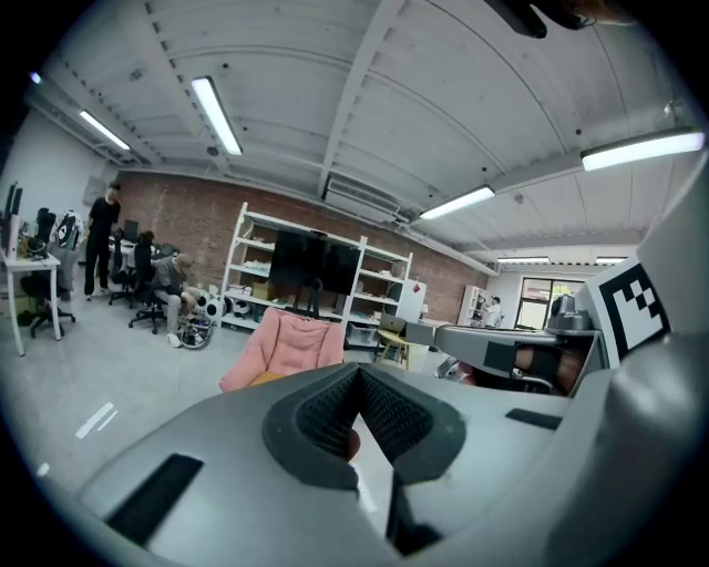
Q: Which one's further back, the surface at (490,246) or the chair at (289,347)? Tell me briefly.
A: The surface at (490,246), it's more distant.
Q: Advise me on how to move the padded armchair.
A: Grip it by its solid frame and slide it slowly, rather than pulling on the soft padding.
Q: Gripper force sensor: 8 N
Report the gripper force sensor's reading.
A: 8 N
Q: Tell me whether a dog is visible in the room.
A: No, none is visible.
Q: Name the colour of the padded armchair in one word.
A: Pink
